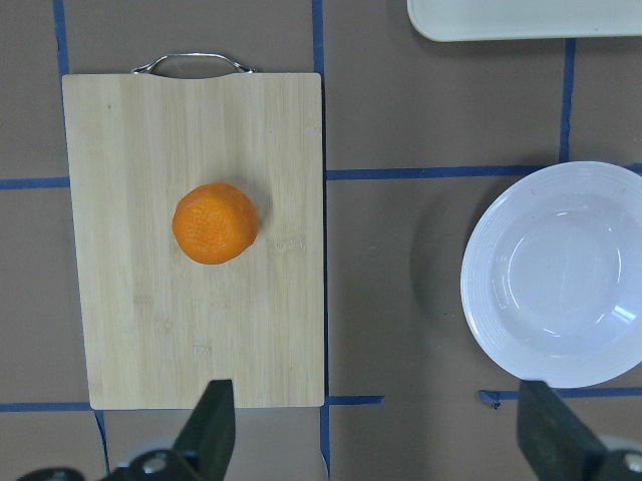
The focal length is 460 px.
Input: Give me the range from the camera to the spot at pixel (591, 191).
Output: 43.6 cm
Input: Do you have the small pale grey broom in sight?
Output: no
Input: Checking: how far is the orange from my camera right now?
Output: 38.8 cm
